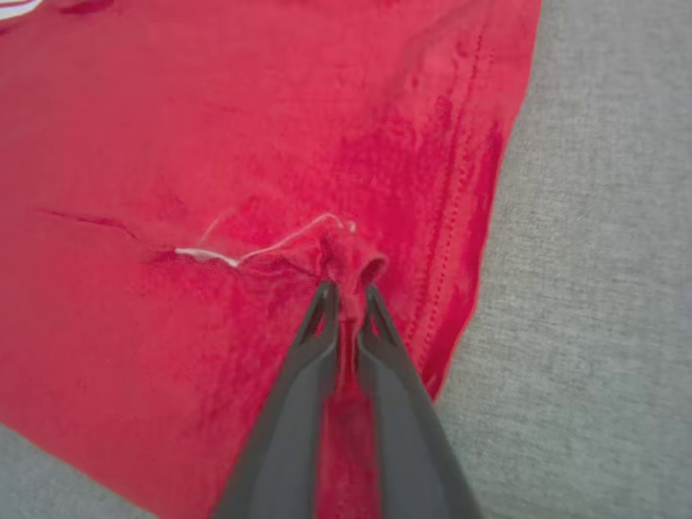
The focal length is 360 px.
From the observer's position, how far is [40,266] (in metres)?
0.149

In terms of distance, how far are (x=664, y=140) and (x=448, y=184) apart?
0.259 ft

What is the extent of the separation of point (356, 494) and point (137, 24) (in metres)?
0.264

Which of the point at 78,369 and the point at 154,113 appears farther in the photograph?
the point at 154,113

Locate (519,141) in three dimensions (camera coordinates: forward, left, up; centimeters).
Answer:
(13.1, -6.3, 4.3)

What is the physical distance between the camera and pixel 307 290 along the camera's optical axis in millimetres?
121

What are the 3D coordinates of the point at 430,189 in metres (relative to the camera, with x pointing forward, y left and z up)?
(0.117, -0.028, 0.023)

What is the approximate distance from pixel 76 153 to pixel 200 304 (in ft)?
0.381

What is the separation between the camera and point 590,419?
9.9 cm

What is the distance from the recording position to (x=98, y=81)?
0.620 ft

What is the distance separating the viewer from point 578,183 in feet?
0.399

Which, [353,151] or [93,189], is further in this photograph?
[93,189]

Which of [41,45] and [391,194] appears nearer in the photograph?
[391,194]

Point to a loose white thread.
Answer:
[248, 253]

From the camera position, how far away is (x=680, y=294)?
10.5 cm

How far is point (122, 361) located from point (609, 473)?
15.8cm

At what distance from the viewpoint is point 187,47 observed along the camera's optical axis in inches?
7.28

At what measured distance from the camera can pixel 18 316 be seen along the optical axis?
0.144 m
